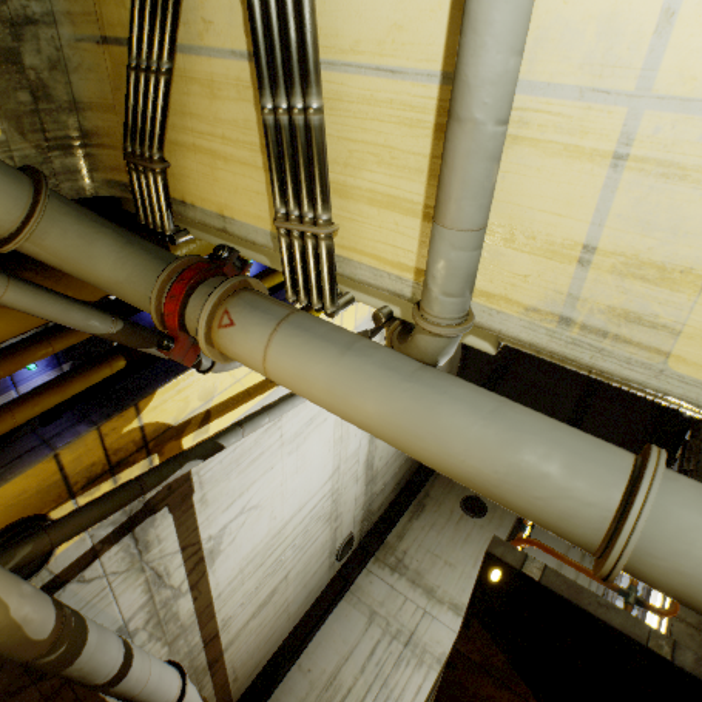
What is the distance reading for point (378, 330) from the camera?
10.3m

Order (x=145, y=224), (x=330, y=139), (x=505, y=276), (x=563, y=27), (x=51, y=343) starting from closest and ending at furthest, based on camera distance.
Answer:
1. (x=563, y=27)
2. (x=505, y=276)
3. (x=330, y=139)
4. (x=145, y=224)
5. (x=51, y=343)

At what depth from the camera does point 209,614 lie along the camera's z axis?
29.2 feet

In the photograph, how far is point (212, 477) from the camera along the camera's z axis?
7367 mm

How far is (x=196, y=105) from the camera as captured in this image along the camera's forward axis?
10.3 ft

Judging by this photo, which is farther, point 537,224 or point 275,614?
point 275,614

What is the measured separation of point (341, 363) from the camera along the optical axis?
9.18 feet

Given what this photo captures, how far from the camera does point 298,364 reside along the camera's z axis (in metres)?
2.91

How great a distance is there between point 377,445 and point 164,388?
7.91m

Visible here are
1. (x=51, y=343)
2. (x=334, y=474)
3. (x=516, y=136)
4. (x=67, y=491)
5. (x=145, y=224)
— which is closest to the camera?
(x=516, y=136)

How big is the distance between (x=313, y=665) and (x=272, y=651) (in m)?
1.08

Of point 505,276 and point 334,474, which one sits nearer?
point 505,276

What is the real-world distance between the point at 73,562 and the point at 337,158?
18.3 ft

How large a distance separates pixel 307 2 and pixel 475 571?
15.1m

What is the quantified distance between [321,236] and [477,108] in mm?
1194

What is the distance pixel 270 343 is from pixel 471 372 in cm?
1636

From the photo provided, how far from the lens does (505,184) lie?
227cm

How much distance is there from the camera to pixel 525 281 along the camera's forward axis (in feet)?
8.01

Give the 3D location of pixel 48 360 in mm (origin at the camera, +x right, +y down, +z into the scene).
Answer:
(-3108, 86, 4937)

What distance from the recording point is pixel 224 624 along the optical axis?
9546mm

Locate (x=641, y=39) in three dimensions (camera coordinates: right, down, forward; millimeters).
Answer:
(1036, -1121, 1752)

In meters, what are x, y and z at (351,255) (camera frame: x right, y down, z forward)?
(-0.01, -0.59, 2.99)

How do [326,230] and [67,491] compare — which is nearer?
[326,230]
